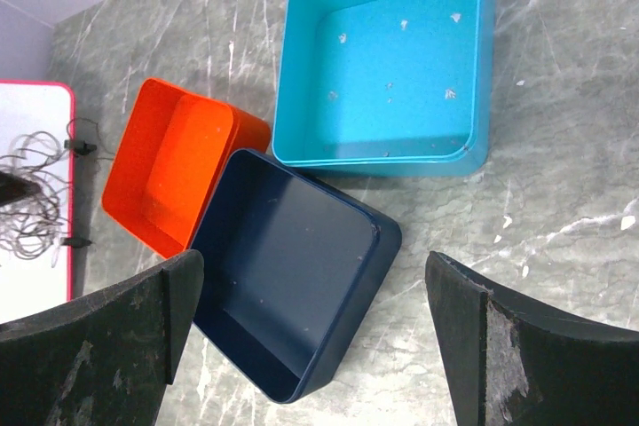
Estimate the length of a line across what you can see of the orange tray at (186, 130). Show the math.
Physical span ≈ 20.5 cm
Endpoints: (154, 251), (211, 98)
Span in pixels = √((211 - 154)² + (251 - 98)²) = 163 px
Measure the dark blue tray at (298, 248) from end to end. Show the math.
Physical span ≈ 19.2 cm
Endpoints: (234, 363), (324, 183)
Span in pixels = √((324 - 234)² + (363 - 183)²) = 201 px
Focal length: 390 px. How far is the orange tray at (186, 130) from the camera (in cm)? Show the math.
Depth = focal length × physical span / span in pixels = 390 × 20.5 / 163 = 49.0 cm
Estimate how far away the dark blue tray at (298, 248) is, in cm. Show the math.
Depth = focal length × physical span / span in pixels = 390 × 19.2 / 201 = 37.3 cm
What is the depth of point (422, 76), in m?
0.357
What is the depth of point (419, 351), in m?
0.330
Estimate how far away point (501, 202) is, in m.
0.312
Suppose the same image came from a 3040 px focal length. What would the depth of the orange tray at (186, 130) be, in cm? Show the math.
Depth = focal length × physical span / span in pixels = 3040 × 20.5 / 163 = 382.3 cm
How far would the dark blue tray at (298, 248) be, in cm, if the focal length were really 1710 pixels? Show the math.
Depth = focal length × physical span / span in pixels = 1710 × 19.2 / 201 = 163.3 cm
